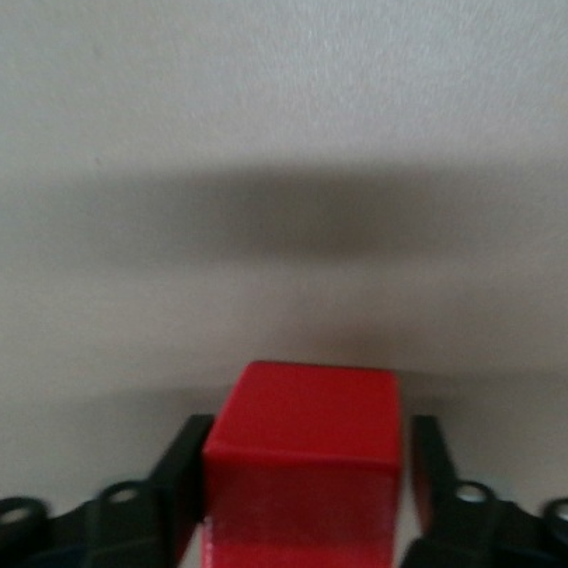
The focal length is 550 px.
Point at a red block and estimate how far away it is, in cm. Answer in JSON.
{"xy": [303, 448], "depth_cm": 12.7}
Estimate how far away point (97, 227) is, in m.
0.158
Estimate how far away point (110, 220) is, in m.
0.158
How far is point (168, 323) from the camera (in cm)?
16.4
